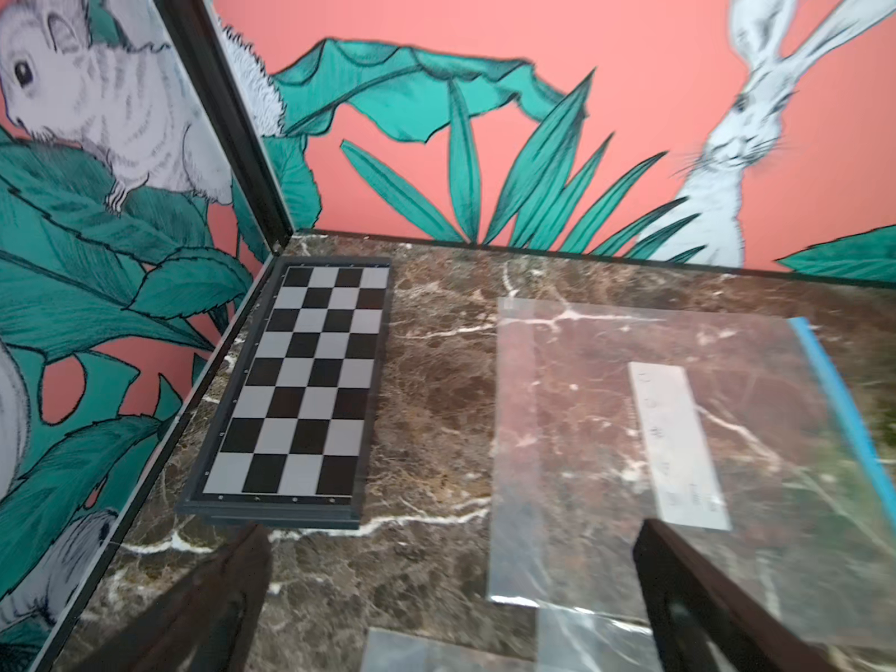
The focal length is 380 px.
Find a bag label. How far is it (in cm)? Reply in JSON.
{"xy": [678, 442], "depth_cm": 33.2}
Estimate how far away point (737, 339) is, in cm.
39.5
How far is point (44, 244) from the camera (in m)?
0.269
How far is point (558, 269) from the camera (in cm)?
46.1
